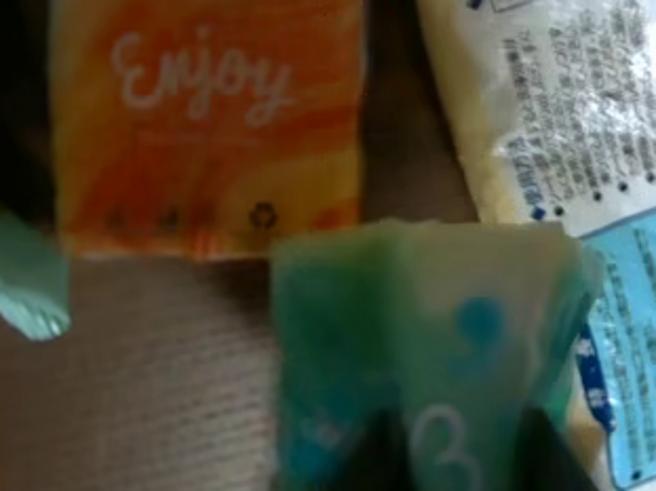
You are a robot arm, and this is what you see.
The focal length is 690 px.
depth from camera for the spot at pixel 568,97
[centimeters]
12.7 centimeters
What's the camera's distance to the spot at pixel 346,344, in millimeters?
97 millimeters
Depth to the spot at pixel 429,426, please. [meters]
0.084 meters
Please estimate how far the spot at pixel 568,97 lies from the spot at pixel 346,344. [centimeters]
6.8 centimeters
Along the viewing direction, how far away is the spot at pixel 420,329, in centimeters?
8.8 centimeters
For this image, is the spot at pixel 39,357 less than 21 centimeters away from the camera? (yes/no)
yes
